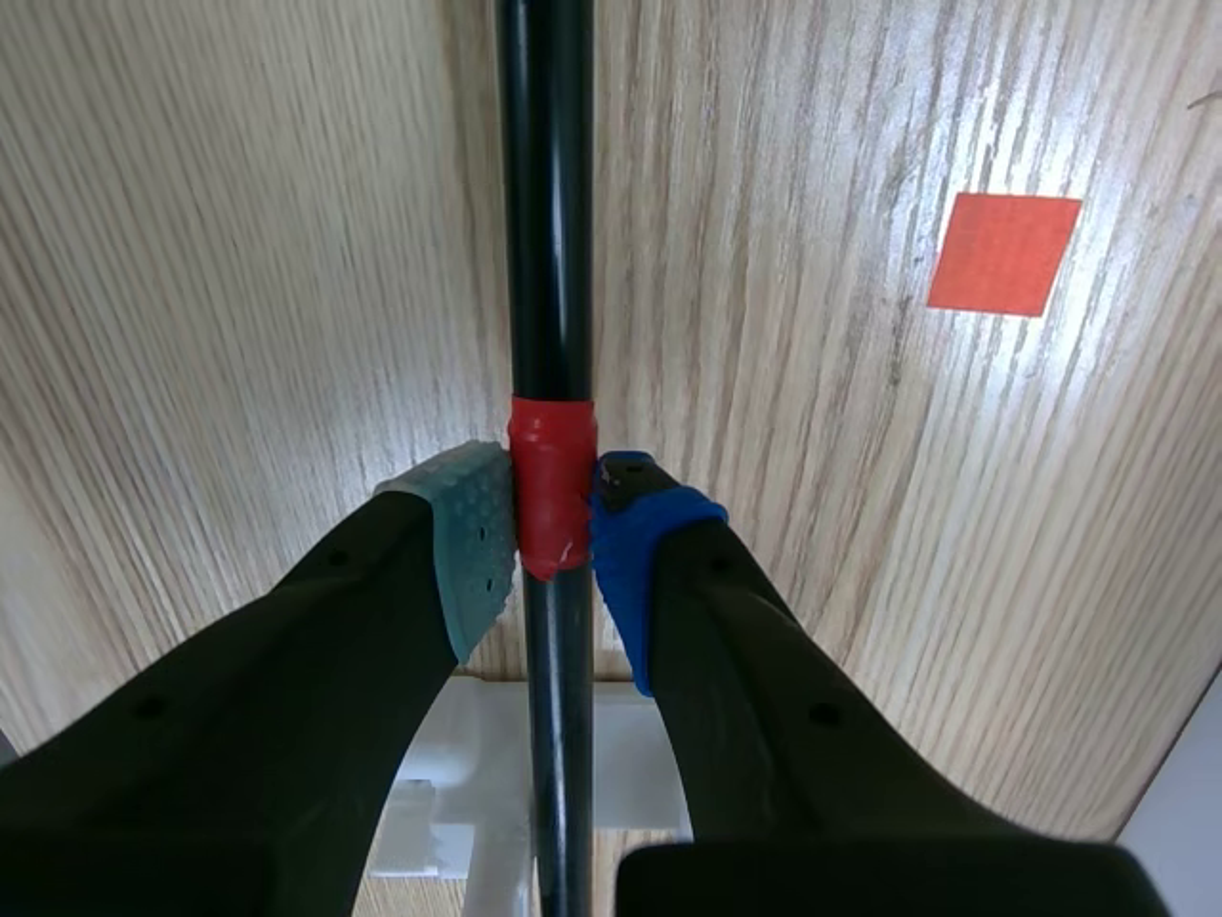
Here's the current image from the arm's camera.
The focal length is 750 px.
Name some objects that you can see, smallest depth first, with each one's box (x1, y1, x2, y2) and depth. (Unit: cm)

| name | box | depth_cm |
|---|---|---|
| red square sticker | [928, 193, 1081, 317] | 11.6 |
| white plastic bracket | [370, 676, 691, 917] | 14.7 |

